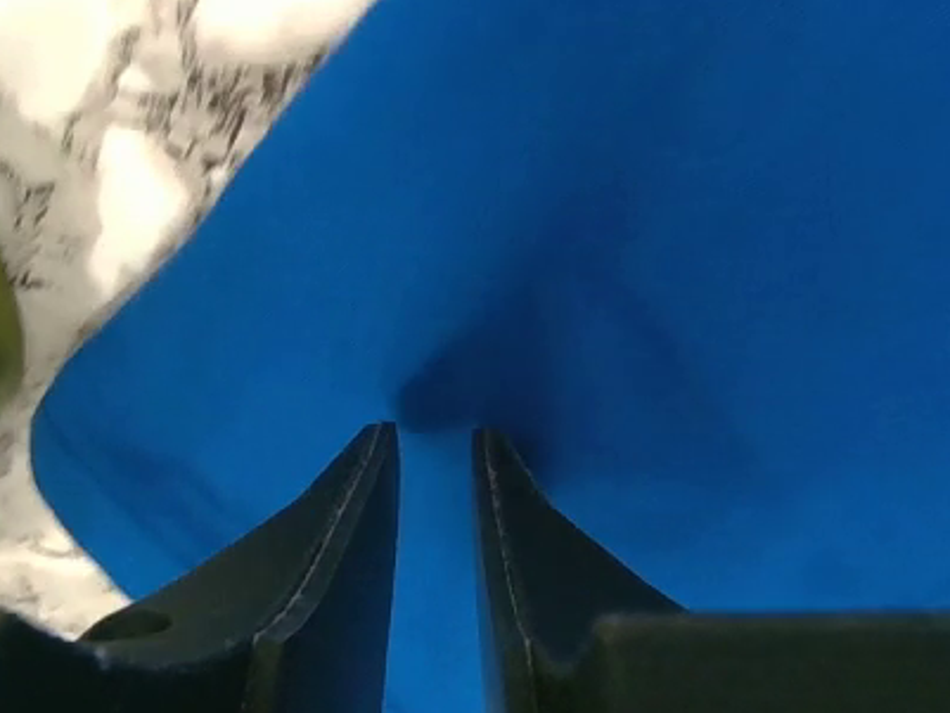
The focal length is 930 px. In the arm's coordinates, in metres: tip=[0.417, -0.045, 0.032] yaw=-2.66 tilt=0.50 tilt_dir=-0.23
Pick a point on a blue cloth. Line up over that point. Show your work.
Blue cloth: at (764, 164)
Where the gripper would land: (451, 415)
Offset right in the picture ≈ 0.043 m
Offset up in the picture ≈ 0.052 m
Picture right, in the arm's axes = (cos(yaw), sin(yaw)) = (cos(-2.66), sin(-2.66)) = (-0.886, -0.463)
Picture up, in the arm's axes = (-sin(yaw), cos(yaw)) = (0.463, -0.886)
Move = offset right * picture right + offset up * picture up = 0.043 * (-0.886, -0.463) + 0.052 * (0.463, -0.886) = (-0.014, -0.066) m
Target = tip + move = (0.417, -0.045) + (-0.014, -0.066) = (0.403, -0.111) m
Length of the move = sqrt((-0.014)^2 + (-0.066)^2) = 0.067 m
Lined up already (within 0.02 m)? 0.067 >= 0.02, so no
